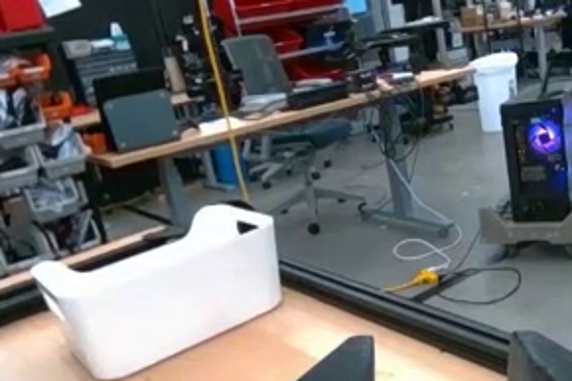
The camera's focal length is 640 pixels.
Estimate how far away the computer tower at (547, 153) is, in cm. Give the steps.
Physical size ≈ 53.2 cm
Endpoints: (541, 95), (554, 220)
Size in the image = √((554 − 541)² + (220 − 95)²) = 126 px
Depth = focal length × physical size ÷ size in the image = 640 × 53.2 ÷ 126 = 270.2 cm
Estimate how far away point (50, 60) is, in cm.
257.1
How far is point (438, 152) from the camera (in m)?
4.848
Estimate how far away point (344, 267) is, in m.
3.083
